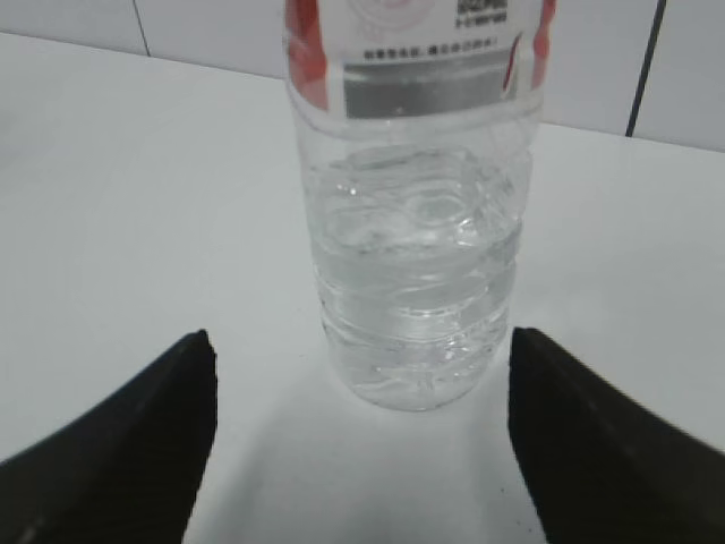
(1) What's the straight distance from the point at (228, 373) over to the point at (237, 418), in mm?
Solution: approx. 21 mm
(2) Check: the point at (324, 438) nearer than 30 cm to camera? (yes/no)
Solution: yes
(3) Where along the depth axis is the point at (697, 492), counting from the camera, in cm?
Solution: approx. 6.5 cm
